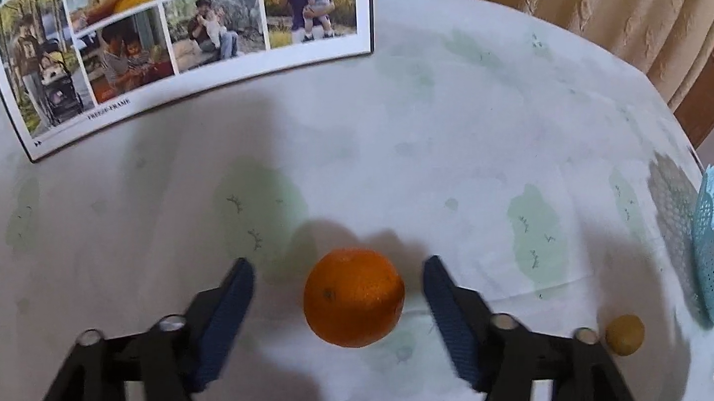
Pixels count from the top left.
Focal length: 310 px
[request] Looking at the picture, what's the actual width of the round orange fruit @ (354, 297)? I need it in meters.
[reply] 0.037m or so.
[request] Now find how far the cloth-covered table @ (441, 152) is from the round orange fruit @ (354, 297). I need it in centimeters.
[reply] Best guess: 11.2cm.
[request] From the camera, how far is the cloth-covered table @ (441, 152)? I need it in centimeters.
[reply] The camera is 17.6cm from the cloth-covered table @ (441, 152).
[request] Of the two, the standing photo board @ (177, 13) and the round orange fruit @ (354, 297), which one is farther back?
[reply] I'd go with the standing photo board.
